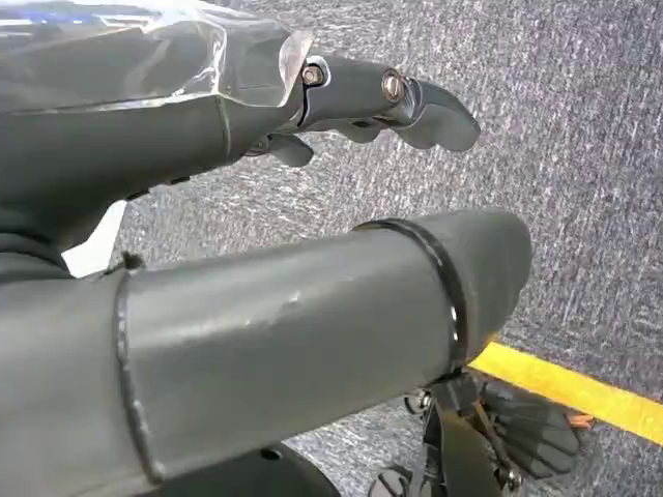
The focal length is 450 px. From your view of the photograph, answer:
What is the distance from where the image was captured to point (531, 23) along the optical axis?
24.23 inches

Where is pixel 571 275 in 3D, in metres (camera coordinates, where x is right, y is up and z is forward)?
(0.301, -0.034, 0.543)

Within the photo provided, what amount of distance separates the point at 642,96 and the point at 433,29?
0.33m

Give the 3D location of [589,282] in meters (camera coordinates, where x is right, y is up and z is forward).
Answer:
(0.319, -0.041, 0.531)

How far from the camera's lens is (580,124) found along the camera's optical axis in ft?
1.84

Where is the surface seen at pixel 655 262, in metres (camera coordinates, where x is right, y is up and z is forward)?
(0.377, -0.016, 0.494)

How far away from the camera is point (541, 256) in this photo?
1.863 ft

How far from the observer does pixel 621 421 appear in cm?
49.1

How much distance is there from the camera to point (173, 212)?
3.319ft

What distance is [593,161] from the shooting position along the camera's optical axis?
1.792 ft

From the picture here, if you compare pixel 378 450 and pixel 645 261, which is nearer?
pixel 645 261

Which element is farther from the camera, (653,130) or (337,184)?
(337,184)

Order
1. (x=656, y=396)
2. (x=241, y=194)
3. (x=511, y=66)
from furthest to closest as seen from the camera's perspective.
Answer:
(x=241, y=194) → (x=511, y=66) → (x=656, y=396)

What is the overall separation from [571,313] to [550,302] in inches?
1.07

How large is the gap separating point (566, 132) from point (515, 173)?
8.2 centimetres

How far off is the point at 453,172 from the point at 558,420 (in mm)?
359

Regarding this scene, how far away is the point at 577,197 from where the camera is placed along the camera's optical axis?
55.1 centimetres

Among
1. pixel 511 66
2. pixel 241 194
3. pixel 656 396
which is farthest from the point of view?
pixel 241 194

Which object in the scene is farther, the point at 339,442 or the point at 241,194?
the point at 241,194

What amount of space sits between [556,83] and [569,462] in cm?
48.4

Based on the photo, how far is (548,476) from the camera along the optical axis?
522 mm

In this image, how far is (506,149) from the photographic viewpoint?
0.61m

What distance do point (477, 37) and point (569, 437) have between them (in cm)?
56.5
